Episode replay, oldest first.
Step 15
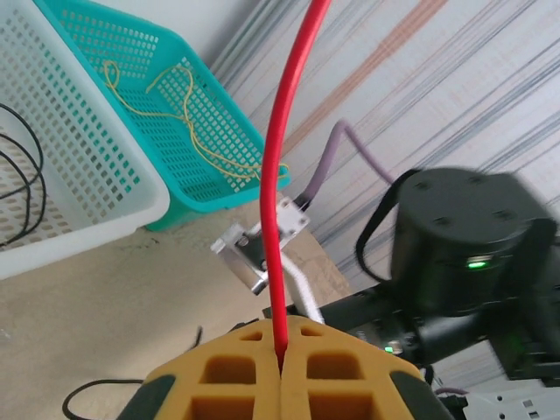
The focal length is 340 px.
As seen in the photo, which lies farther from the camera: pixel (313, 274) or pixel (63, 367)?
Pixel (313, 274)

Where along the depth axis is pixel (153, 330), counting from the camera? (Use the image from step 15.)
About 0.360 metres

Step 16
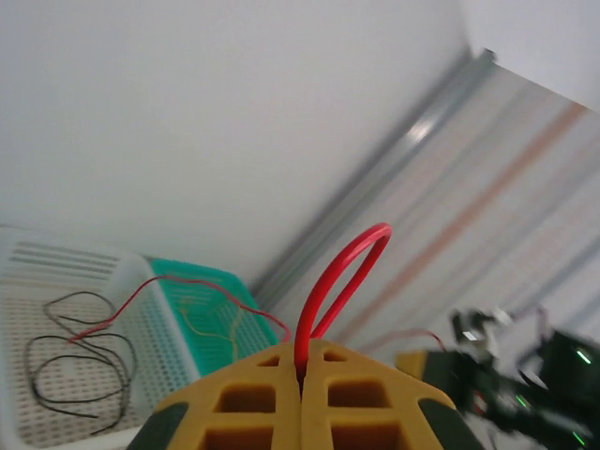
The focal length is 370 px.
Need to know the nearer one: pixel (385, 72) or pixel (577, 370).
Pixel (577, 370)

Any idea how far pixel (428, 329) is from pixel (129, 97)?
About 0.792 metres

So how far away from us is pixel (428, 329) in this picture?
About 0.857 metres

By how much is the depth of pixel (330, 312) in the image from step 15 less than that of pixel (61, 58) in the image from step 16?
0.321 metres

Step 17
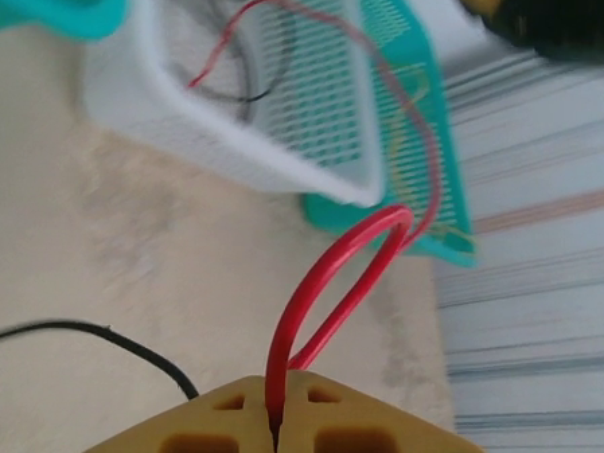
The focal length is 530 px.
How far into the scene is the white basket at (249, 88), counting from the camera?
About 0.488 metres

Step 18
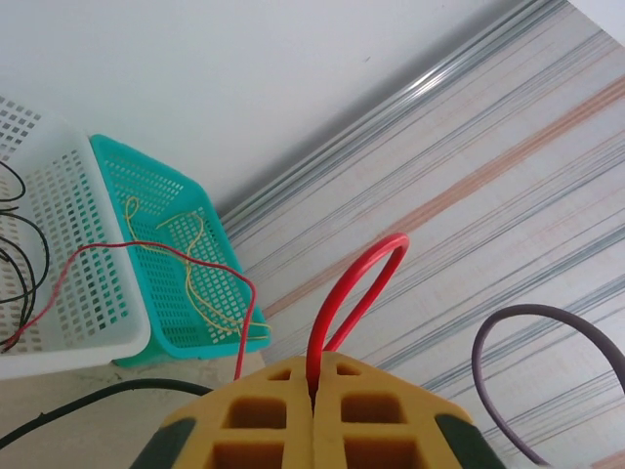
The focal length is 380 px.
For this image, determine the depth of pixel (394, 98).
About 0.879 metres

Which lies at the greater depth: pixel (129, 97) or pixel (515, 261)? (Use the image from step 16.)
Pixel (515, 261)

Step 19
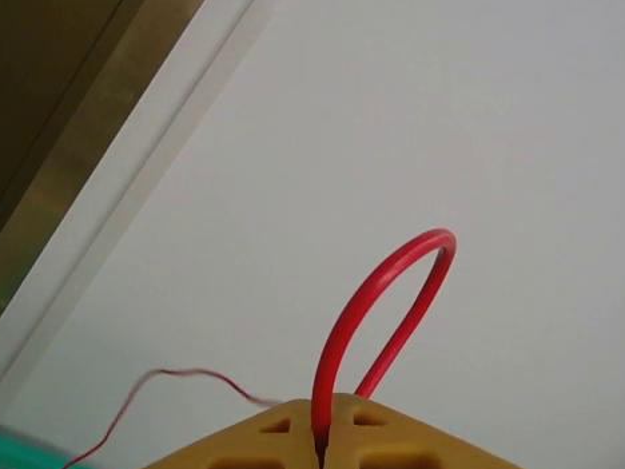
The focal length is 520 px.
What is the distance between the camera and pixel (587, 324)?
About 0.747 metres

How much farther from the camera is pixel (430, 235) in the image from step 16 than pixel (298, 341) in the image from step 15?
0.835 metres

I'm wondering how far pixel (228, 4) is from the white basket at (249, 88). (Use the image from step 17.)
About 0.085 metres

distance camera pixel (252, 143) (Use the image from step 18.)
About 0.875 metres

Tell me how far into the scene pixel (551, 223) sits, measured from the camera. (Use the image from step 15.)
About 0.152 metres

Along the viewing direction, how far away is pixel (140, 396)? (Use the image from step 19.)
About 0.666 metres

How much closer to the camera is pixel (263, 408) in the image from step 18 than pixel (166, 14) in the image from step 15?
0.616 metres

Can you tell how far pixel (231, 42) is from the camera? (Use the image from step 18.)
About 0.641 metres

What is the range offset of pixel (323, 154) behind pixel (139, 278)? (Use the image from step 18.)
About 0.479 metres

